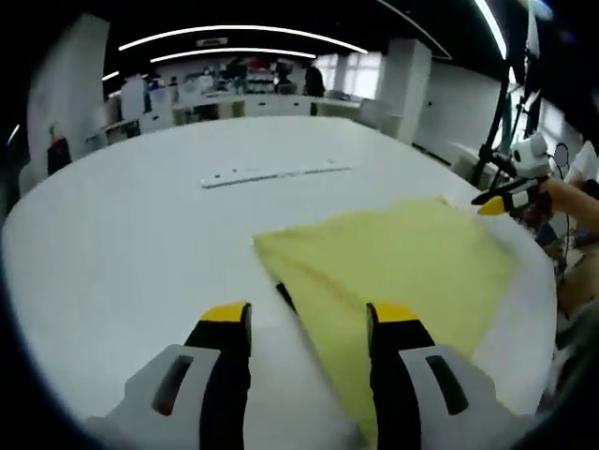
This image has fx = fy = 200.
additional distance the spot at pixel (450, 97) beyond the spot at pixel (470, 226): 273.5 cm
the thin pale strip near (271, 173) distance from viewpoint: 33.2 cm
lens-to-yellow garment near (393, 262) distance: 19.3 cm
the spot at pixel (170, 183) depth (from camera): 27.7 cm
